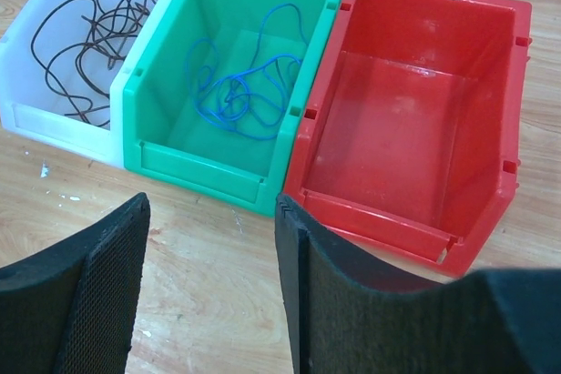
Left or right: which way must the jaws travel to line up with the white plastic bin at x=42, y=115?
left
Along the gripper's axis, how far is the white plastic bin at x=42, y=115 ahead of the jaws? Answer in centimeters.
about 14.3 cm
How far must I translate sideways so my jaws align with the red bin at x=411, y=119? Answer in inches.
6.0 in to the right
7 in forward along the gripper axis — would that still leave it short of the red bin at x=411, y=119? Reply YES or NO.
NO
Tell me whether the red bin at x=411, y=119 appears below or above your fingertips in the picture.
above
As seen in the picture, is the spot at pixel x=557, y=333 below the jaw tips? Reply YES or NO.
YES
